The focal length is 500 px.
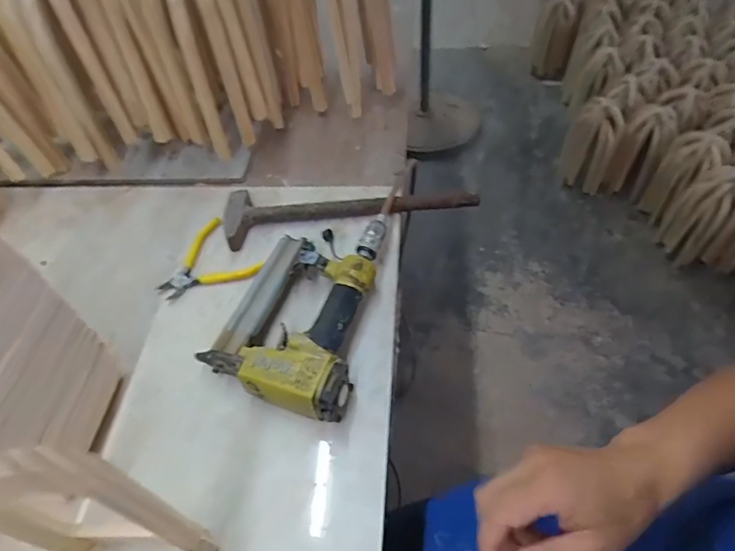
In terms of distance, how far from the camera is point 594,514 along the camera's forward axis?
345 millimetres

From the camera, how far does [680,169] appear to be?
1358mm

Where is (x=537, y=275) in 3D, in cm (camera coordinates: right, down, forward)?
(47.4, -0.1, 138.7)

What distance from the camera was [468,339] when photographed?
1.293m

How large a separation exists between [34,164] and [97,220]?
0.402 feet

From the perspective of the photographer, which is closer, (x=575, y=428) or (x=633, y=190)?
(x=575, y=428)

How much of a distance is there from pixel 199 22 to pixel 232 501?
1.726 ft

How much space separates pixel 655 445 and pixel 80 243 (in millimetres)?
662

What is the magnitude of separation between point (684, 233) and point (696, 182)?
5.63 inches

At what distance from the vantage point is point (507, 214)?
1.646m

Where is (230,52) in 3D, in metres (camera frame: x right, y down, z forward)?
(-0.170, -0.277, 0.618)

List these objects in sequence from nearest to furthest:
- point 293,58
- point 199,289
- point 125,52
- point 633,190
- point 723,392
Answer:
1. point 723,392
2. point 199,289
3. point 125,52
4. point 293,58
5. point 633,190

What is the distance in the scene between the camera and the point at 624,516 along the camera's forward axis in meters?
0.351

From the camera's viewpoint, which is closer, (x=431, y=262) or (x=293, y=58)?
(x=293, y=58)

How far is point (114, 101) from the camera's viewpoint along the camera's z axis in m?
0.643

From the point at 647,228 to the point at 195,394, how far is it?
1454 mm

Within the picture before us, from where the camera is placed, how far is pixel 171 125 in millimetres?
689

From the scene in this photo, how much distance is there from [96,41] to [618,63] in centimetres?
153.0

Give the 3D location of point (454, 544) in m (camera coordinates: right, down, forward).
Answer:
(0.088, 0.274, 0.507)

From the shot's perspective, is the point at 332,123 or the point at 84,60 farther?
the point at 332,123

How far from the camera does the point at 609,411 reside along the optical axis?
1.162m

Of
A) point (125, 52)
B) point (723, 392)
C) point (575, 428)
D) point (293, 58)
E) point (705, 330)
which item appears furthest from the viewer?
point (705, 330)

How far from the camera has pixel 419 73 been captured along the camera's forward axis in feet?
5.520
